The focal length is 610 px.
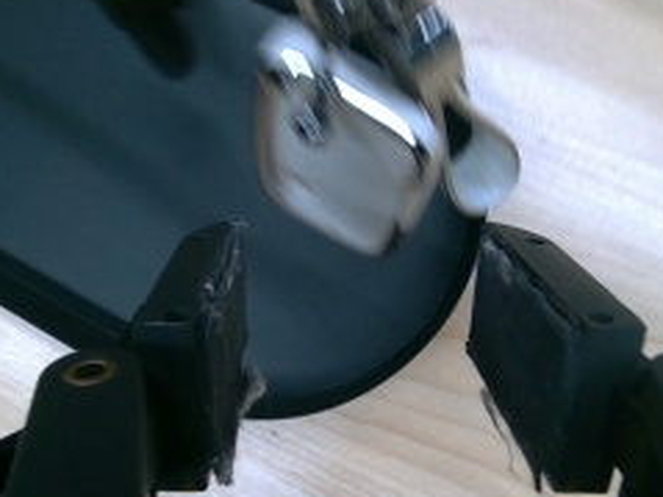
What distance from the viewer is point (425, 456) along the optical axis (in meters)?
0.22

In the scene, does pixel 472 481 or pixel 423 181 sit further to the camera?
pixel 472 481

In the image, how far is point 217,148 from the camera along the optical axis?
230 millimetres

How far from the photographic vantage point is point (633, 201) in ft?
0.73

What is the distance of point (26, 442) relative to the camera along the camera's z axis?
59 millimetres

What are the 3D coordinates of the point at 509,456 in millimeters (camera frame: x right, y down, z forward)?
(64, 75, 218)

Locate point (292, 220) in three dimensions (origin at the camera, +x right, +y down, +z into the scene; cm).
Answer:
(-1.5, -1.0, 22.6)

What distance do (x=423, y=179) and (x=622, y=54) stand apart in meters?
0.13

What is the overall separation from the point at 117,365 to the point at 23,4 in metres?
0.22

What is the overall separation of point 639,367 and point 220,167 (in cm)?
18.1

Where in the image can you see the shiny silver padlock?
(345, 154)

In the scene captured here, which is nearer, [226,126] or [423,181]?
[423,181]

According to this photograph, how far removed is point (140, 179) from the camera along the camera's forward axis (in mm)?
231

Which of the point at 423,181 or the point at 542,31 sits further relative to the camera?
the point at 542,31

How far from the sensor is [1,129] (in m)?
0.24

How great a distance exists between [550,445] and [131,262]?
0.18 m

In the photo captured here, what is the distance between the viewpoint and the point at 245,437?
22.5cm

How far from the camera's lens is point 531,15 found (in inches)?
8.97
